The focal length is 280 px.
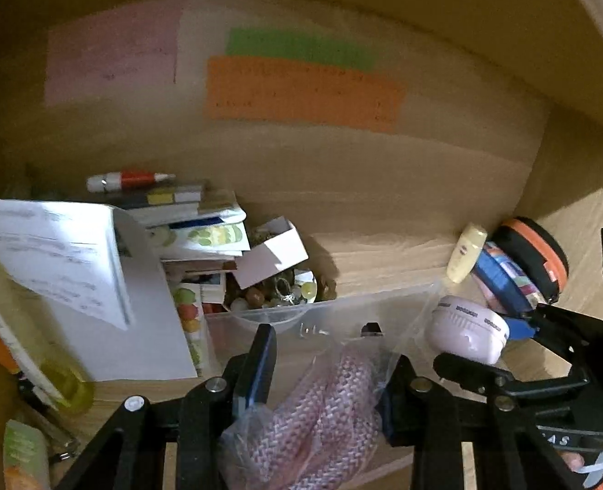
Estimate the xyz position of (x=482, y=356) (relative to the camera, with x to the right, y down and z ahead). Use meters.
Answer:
(0.112, 0.068, 0.138)

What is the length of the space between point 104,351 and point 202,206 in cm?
16.5

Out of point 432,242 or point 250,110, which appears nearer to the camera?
point 250,110

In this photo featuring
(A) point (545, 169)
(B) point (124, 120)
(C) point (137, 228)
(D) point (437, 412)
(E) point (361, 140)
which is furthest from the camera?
(A) point (545, 169)

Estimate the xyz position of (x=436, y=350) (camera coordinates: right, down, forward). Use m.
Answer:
(0.092, 0.072, 0.167)

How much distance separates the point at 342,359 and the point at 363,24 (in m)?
0.29

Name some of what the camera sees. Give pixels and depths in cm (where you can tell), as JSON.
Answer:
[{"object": "yellow-green bottle", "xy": [8, 303]}, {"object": "clear plastic bin", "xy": [352, 303]}, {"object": "white box", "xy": [274, 252], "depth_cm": 26.0}]

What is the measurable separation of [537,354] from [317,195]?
16.06 inches

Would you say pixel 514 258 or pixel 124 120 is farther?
pixel 514 258

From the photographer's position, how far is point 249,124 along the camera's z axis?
0.25 metres

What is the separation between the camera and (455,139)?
31.6 centimetres

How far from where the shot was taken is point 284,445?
0.204ft

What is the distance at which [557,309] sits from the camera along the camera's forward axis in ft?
0.51

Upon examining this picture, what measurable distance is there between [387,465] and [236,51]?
34.8cm

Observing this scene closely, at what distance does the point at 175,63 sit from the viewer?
19.8cm

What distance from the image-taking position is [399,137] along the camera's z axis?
30.0 centimetres

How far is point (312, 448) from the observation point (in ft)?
0.21

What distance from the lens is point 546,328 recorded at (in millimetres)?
143
